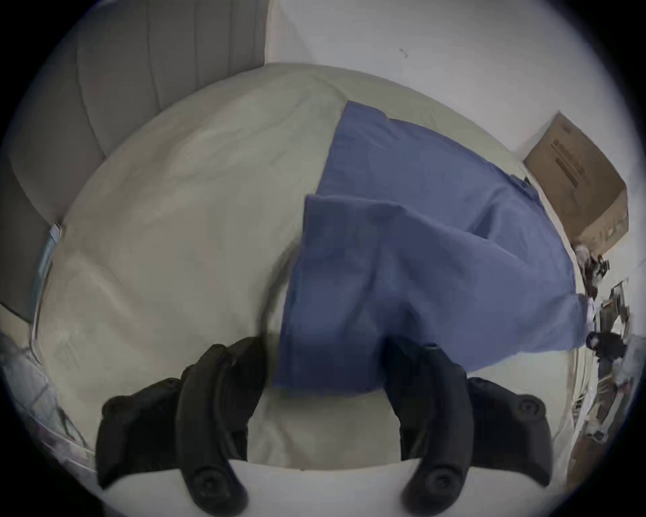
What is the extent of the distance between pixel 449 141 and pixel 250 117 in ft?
1.026

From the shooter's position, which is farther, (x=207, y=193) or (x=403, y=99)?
(x=403, y=99)

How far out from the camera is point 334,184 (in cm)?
14.7

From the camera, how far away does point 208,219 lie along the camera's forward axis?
0.378ft

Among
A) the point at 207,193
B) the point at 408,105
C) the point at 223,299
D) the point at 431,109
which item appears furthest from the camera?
the point at 431,109

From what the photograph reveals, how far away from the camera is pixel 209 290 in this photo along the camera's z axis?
96 millimetres

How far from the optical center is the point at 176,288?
9.2 centimetres

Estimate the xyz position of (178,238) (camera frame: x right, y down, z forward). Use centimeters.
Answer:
(-9.8, -1.4, 10.6)

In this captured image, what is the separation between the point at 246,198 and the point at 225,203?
0.053 ft

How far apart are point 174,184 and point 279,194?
0.099 m

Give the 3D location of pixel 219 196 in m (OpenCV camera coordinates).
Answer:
(-0.077, -0.047, 0.125)

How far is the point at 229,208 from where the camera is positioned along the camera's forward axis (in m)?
0.121

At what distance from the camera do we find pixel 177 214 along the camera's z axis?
11.3cm

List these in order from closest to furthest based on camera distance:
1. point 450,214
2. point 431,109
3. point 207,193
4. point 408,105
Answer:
point 207,193 < point 450,214 < point 408,105 < point 431,109

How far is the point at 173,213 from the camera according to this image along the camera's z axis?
113 millimetres

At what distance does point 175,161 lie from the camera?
0.138 m

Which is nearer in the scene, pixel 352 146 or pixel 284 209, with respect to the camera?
pixel 284 209

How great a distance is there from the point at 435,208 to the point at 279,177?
14.3cm

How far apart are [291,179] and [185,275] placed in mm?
103

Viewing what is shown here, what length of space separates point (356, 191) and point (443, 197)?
0.101 metres

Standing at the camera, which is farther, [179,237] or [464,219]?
[464,219]

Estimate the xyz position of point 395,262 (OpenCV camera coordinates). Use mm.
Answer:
(43, 2, 111)

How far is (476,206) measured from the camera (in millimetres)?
175
